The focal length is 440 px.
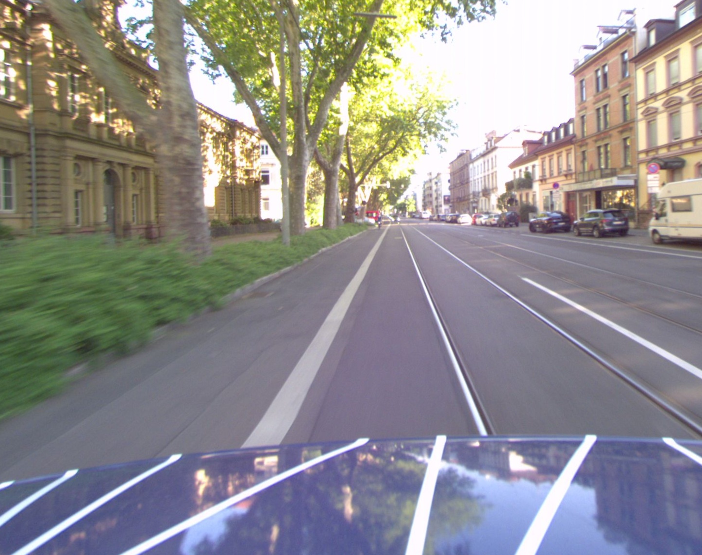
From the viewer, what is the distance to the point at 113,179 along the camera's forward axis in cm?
2551

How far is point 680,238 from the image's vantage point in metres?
15.6

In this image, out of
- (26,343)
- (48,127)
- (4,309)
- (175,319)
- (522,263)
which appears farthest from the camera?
(48,127)

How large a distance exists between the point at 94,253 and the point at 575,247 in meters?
17.4

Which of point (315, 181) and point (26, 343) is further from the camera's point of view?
point (315, 181)

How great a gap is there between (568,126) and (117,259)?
1730 inches

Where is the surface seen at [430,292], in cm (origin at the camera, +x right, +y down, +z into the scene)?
(178, 30, 930)

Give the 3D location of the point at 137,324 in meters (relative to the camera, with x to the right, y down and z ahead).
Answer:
(-2.28, 0.47, 5.71)

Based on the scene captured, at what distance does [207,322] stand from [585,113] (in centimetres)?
3885

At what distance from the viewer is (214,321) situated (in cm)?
832

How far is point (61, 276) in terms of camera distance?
6306 mm

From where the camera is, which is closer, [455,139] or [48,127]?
[48,127]

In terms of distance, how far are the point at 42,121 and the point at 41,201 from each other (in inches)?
131

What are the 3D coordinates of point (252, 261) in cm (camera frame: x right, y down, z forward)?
(-238, -49, 1240)

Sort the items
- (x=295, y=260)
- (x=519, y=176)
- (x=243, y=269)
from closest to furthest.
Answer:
(x=243, y=269) → (x=295, y=260) → (x=519, y=176)

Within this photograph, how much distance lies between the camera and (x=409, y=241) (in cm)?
2538

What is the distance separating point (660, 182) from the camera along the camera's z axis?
2077cm

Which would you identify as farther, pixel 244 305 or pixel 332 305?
pixel 244 305

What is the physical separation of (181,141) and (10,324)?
4.87 m

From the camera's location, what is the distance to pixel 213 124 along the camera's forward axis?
38459 mm

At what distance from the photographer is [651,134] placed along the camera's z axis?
25979 millimetres

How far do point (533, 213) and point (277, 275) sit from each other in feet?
141

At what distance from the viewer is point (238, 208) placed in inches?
1707
